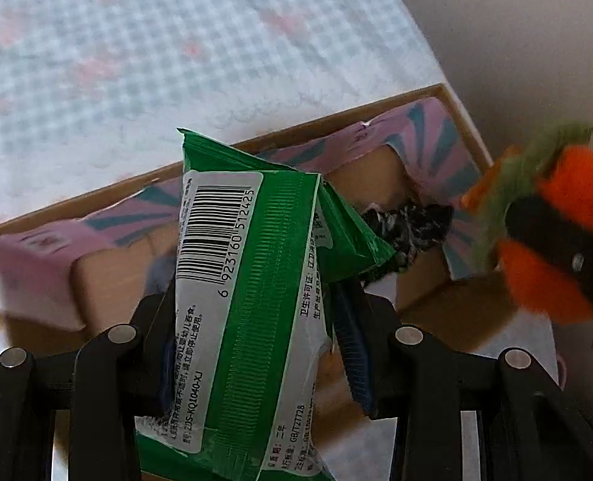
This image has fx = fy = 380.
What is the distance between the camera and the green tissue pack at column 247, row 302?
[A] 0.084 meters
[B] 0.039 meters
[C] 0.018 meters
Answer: A
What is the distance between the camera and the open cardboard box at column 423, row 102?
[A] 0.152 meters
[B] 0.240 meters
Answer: B
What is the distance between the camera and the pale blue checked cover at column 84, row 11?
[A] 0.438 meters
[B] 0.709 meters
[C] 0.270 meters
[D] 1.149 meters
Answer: C
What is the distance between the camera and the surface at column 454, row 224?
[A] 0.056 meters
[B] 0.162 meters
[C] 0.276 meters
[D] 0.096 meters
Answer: C
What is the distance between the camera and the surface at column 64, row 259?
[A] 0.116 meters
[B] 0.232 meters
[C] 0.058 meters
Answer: B
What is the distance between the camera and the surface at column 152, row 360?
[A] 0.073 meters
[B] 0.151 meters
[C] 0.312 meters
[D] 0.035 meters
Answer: A
